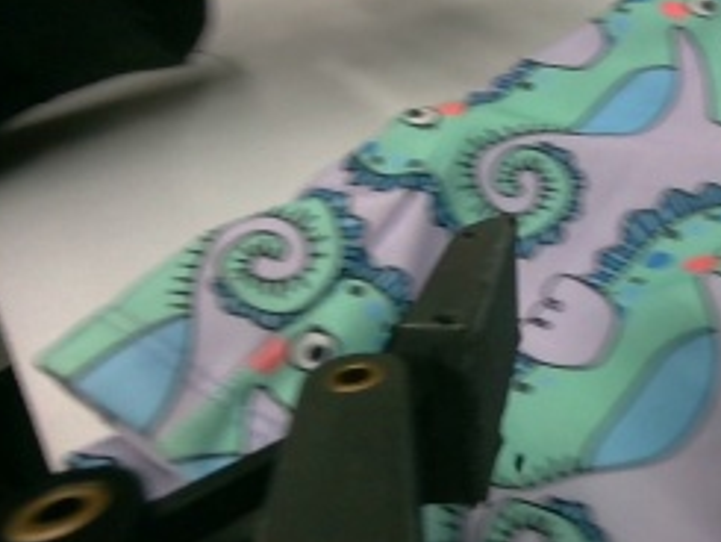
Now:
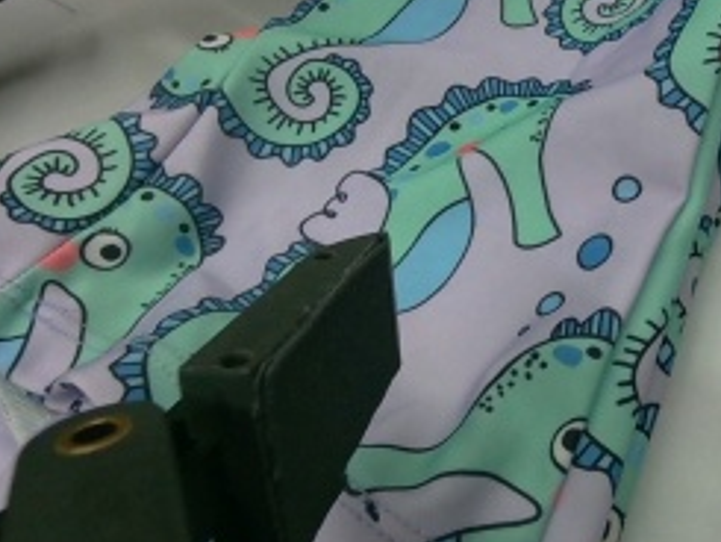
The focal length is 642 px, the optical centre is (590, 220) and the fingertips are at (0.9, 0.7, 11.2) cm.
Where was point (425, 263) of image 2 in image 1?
[665, 405]
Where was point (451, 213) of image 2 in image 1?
[695, 346]
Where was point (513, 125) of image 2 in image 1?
out of view
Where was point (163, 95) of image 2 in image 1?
[363, 171]
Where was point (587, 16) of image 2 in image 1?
out of view
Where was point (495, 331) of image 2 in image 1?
out of view
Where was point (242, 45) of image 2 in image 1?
[449, 124]
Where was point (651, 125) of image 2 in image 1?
out of view
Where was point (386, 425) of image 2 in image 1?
out of view
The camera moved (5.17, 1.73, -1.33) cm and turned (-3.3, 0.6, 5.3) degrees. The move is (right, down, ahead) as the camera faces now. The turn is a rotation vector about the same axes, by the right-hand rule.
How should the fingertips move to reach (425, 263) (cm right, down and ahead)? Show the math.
Same point in image 1: (665, 405)
Lens distortion: small
With the camera's turn undone = (665, 405) rotated by (3.3, -0.6, -5.3) degrees = (672, 358)
Disparity in x = 672 - 425 = 247 px
Pixels from centre = 672 - 590 = 82 px
Depth = (focal length · move right - pixels from centre · move ahead) / disparity = (642 · 5.17 - 82 · (-1.33)) / 247 = (3319.14 - (-109.06)) / 247 = 3428.2 / 247 = 13.9 cm
Right of the camera = (x - centre x) · depth / focal length = (425 - 590) · 13.9 / 642 = -3.6 cm
Down from the camera = (y - centre y) · depth / focal length = (263 - 220) · 13.9 / 642 = 0.9 cm
From the fingertips = (right, down, depth) - fingertips = (-3.6, 0.9, 13.9) - (0.9, 0.7, 11.2) = (-4.5, 0.2, 2.7) cm
Between the fingers? no
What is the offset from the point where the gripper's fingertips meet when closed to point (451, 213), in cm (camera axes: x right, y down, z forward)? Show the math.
Same point in image 1: (695, 346)
Lens distortion: small
With the camera's turn undone = (695, 346) rotated by (3.3, -0.6, -5.3) degrees = (697, 298)
Disparity in x = 697 - 451 = 246 px
Pixels from centre = 697 - 590 = 107 px
Depth = (focal length · move right - pixels from centre · move ahead) / disparity = (642 · 5.17 - 107 · (-1.33)) / 246 = (3319.14 - (-142.31)) / 246 = 3461.45 / 246 = 14.1 cm
Right of the camera = (x - centre x) · depth / focal length = (451 - 590) · 14.1 / 642 = -3.1 cm
Down from the camera = (y - centre y) · depth / focal length = (213 - 220) · 14.1 / 642 = -0.2 cm
From the fingertips = (right, down, depth) - fingertips = (-3.1, -0.2, 14.1) - (0.9, 0.7, 11.2) = (-4.0, -0.9, 2.9) cm
Between the fingers? no
